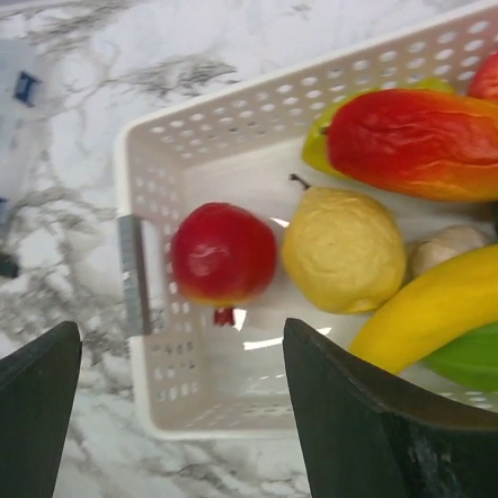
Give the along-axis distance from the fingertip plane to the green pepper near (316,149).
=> Around 6.5 inches to go.
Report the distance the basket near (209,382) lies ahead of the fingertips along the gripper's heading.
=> 3.0 inches or so.
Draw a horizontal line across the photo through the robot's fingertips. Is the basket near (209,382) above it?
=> No.
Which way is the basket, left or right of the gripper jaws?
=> Right, that's it.
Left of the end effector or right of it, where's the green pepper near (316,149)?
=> Right, I think.
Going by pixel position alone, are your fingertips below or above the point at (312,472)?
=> The fingertips appear above the point at (312,472) in the camera image.
